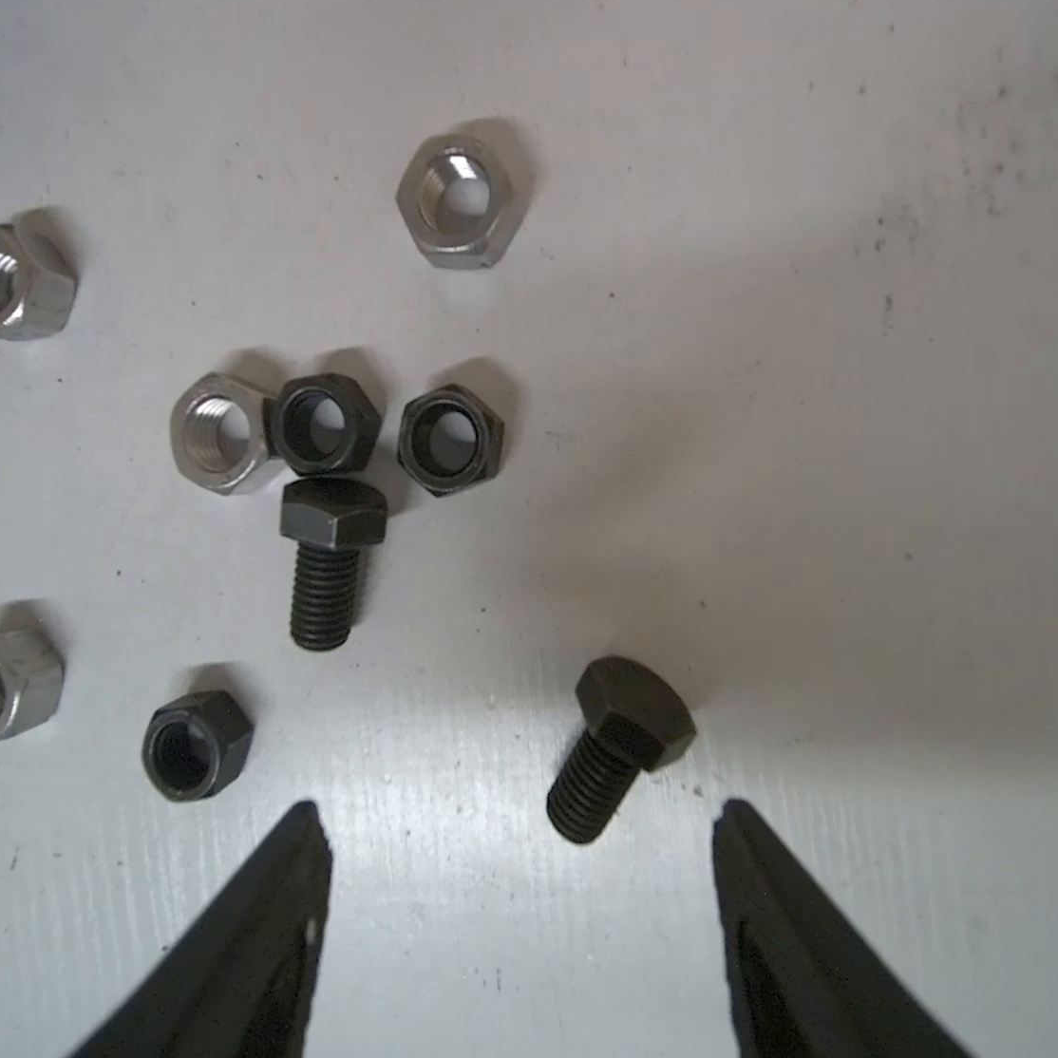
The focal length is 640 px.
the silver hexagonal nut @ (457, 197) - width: 25 mm
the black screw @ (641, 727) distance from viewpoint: 126 mm
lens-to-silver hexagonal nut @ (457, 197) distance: 148 mm
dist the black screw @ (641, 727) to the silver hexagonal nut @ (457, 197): 116 mm
